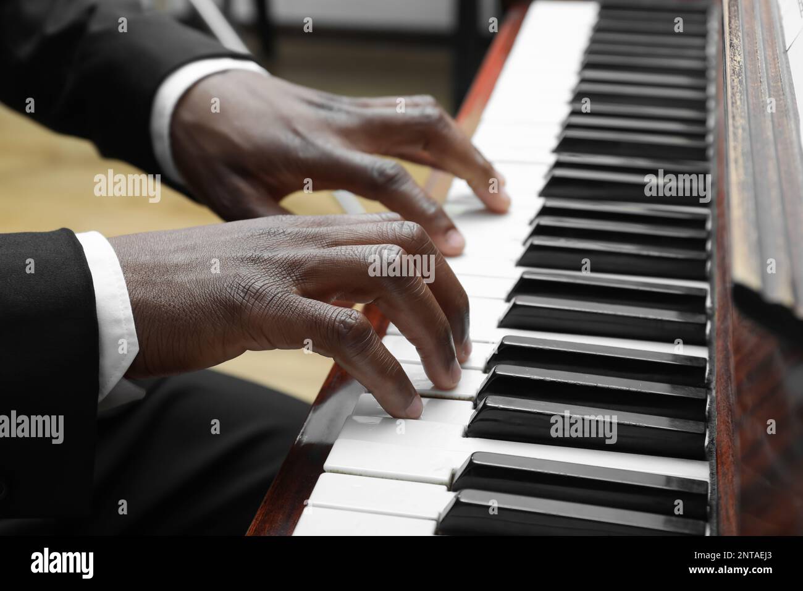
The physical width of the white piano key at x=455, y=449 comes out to 22 mm.
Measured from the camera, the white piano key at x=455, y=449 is 497 mm away.
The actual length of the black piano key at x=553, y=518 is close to 94 mm.
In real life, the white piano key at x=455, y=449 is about 143 mm long.
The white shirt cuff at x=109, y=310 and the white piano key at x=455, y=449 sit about 146 mm from each other.
